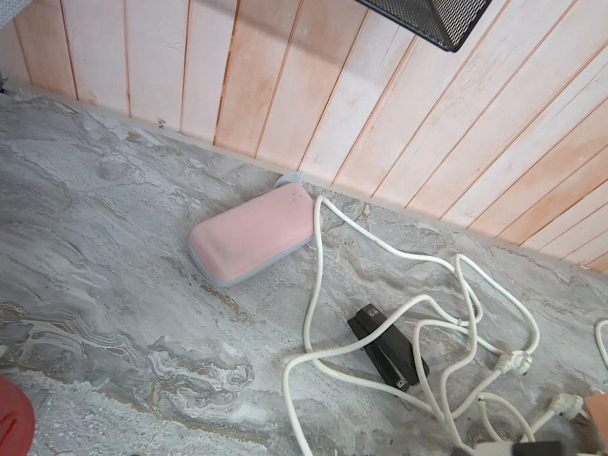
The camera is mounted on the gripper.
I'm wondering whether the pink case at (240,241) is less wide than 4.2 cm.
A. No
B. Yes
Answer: A.
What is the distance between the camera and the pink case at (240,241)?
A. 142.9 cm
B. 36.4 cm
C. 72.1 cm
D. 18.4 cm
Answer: B.
